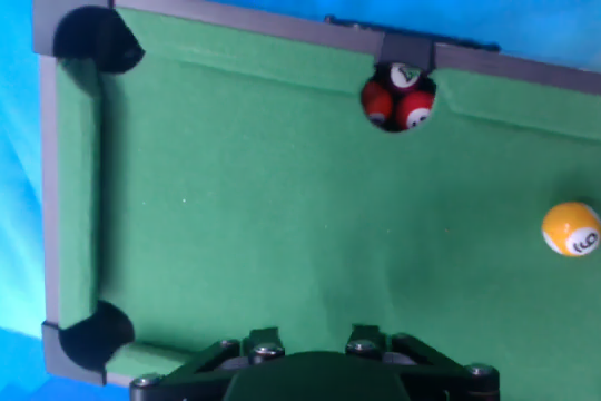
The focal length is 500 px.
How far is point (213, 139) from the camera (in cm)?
26.2
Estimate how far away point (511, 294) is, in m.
0.268
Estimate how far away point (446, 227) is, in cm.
26.0
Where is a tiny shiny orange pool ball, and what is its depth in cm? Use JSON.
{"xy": [571, 230], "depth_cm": 22.7}
